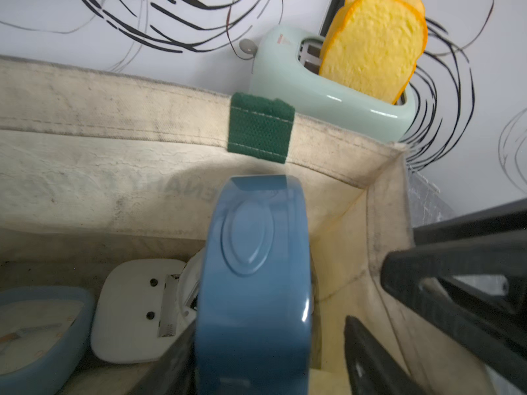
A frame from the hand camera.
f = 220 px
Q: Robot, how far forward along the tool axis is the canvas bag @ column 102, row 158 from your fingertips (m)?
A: 0.056
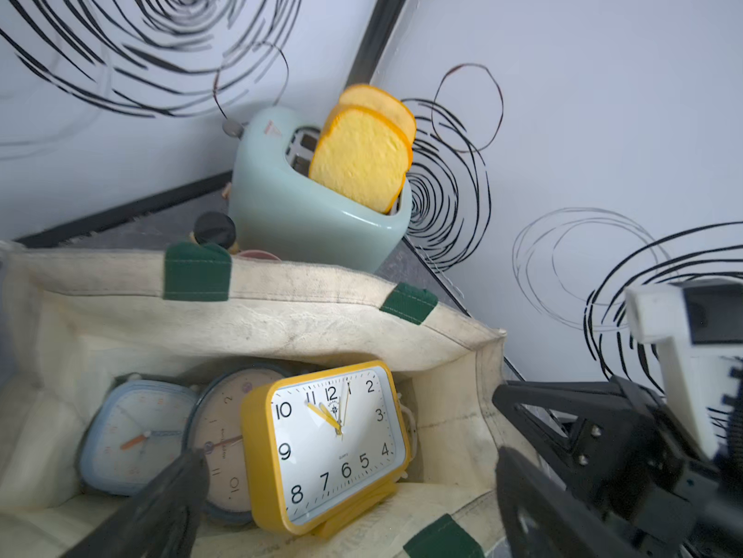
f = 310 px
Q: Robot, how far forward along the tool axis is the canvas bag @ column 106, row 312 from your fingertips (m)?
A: 0.106
